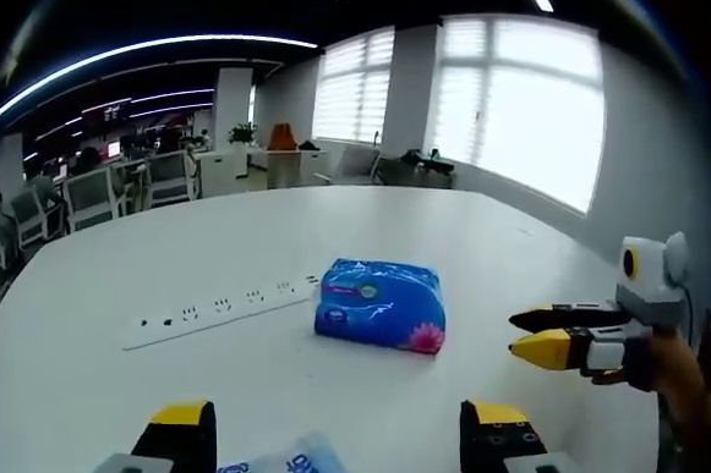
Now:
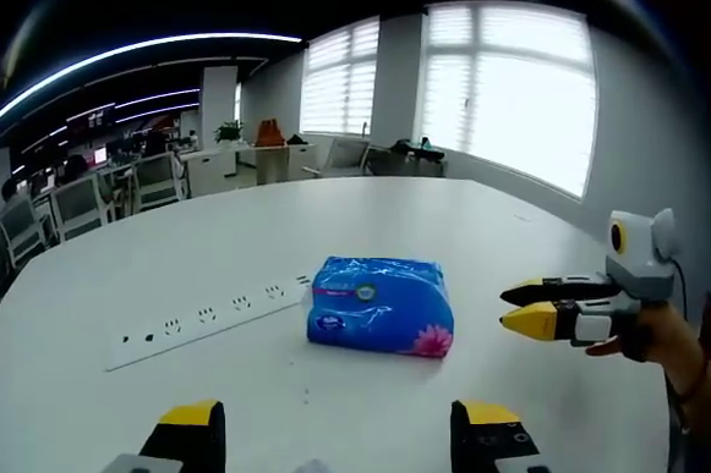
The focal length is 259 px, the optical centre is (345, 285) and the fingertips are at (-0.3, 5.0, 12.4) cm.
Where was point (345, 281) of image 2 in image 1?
[351, 280]
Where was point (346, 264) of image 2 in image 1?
[352, 266]
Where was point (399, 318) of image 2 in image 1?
[397, 315]
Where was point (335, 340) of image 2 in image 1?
[340, 332]
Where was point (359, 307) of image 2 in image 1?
[362, 304]
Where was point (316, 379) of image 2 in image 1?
[320, 366]
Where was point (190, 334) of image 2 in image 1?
[206, 321]
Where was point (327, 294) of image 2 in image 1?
[334, 291]
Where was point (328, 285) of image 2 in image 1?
[335, 283]
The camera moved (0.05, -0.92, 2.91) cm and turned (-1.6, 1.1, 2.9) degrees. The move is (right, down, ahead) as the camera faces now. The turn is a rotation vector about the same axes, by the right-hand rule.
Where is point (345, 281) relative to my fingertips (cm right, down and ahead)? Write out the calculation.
In image 1: (351, 280)
Lens distortion: small
With the camera's turn undone = (351, 280) rotated by (1.6, -1.1, -2.9) degrees = (346, 273)
Parallax in y = 273 − 281 = -8 px, too small to triangulate
Depth by eye ≈ 23.3 cm
Right of the camera = (x − centre x) × depth / focal length = (345 − 345) × 23.3 / 259 = 0.0 cm
Down from the camera = (y − centre y) × depth / focal length = (281 − 285) × 23.3 / 259 = -0.4 cm
Offset = (right, down, depth) − fingertips = (0.0, -0.4, 23.3) − (-0.3, 5.0, 12.4) = (0.3, -5.4, 10.9) cm
Between the fingers? no
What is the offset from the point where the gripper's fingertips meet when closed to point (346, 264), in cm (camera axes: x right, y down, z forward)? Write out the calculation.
In image 1: (352, 266)
Lens distortion: small
With the camera's turn undone = (352, 266) rotated by (1.6, -1.1, -2.9) degrees = (346, 259)
Parallax in y = 259 − 264 = -5 px, too small to triangulate
Depth by eye ≈ 24.4 cm
Right of the camera = (x − centre x) × depth / focal length = (346 − 345) × 24.4 / 259 = 0.1 cm
Down from the camera = (y − centre y) × depth / focal length = (264 − 285) × 24.4 / 259 = -2.0 cm
Offset = (right, down, depth) − fingertips = (0.1, -2.0, 24.4) − (-0.3, 5.0, 12.4) = (0.4, -7.0, 12.0) cm
Between the fingers? no
